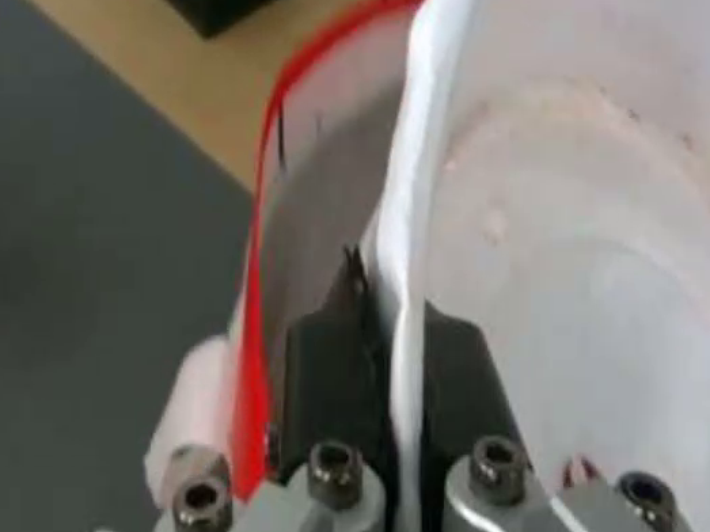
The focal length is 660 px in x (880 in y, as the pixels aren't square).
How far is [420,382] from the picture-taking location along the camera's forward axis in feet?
0.356

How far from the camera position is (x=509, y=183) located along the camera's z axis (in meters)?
0.187

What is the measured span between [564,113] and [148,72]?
1.612 feet

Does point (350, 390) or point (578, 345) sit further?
point (578, 345)

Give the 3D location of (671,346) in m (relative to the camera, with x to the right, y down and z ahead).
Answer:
(0.093, 0.018, 0.200)

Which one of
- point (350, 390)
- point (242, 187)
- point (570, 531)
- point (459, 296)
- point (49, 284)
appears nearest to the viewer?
point (570, 531)

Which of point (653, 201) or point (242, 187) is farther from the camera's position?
point (242, 187)

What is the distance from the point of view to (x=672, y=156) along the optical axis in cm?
20.0

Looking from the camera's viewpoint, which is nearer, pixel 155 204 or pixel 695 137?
pixel 695 137

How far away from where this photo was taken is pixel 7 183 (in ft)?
1.673

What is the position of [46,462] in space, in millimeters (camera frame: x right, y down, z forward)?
(-199, 95, 408)

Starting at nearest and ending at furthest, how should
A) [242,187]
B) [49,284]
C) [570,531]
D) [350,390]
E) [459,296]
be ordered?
[570,531] → [350,390] → [459,296] → [49,284] → [242,187]

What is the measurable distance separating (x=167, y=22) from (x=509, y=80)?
20.89 inches

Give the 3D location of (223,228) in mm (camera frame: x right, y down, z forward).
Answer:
(-108, -22, 531)

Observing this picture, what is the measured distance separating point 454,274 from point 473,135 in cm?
2.9

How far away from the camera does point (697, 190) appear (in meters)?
0.202

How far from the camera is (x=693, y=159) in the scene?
201 mm

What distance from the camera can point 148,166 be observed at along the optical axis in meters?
0.546

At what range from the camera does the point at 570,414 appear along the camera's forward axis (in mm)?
190

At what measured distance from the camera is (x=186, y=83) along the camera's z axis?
0.606 metres

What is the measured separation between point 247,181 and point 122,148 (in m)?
0.107

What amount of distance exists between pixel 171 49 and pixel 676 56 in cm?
52.1

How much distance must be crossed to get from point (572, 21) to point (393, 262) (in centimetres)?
9.5
